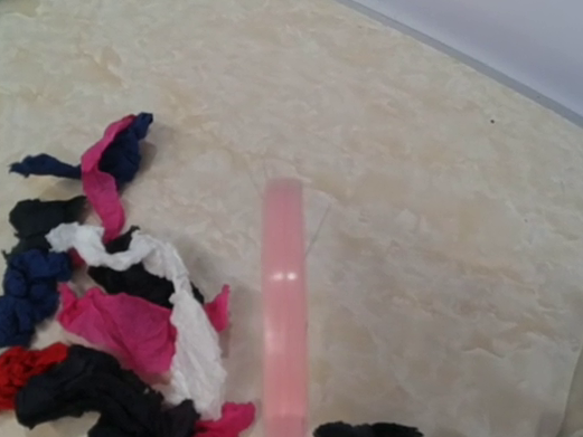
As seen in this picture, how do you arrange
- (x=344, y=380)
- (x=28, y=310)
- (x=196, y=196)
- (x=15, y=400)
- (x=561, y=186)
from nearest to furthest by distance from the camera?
(x=15, y=400)
(x=28, y=310)
(x=344, y=380)
(x=196, y=196)
(x=561, y=186)

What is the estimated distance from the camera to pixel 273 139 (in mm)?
411

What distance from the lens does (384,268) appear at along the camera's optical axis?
1.187 feet

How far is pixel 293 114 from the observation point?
430 millimetres

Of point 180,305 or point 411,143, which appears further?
point 411,143

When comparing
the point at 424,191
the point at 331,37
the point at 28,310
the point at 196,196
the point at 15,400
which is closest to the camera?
the point at 15,400

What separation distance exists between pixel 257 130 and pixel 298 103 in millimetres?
46

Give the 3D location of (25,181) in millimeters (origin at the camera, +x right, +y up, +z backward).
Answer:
(-175, 25, -354)

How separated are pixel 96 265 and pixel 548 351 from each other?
281mm

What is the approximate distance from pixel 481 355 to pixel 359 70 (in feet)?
0.843

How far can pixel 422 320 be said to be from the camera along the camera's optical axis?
344 mm

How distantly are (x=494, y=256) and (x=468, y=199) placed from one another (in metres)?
0.049

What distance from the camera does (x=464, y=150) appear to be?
0.440 m

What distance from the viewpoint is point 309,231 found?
0.369m

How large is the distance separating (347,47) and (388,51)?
0.125 feet

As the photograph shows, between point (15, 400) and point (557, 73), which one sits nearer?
point (15, 400)

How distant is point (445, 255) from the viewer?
37.7 centimetres

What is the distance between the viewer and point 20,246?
318 mm

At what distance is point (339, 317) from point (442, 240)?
0.098 metres

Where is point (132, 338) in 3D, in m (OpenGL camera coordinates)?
(-0.082, -0.062, -0.285)

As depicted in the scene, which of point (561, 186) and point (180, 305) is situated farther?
point (561, 186)

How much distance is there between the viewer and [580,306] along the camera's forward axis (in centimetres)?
37.1

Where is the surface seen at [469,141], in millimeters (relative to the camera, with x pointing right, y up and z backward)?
(143, 62, -446)
